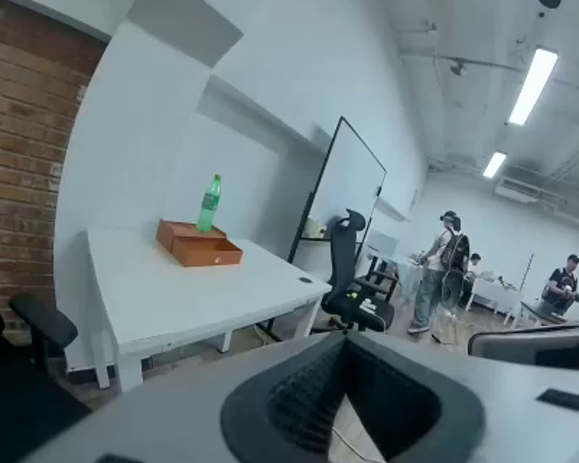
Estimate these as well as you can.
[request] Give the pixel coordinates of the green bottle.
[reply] column 211, row 204
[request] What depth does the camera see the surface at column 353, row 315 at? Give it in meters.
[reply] The camera is separated from the surface at column 353, row 315 by 1.39 m.
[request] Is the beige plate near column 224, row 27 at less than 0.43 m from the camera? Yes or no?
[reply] I can't tell, because I don't see any beige plate.
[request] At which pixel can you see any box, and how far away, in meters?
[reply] column 199, row 244, 0.87 m
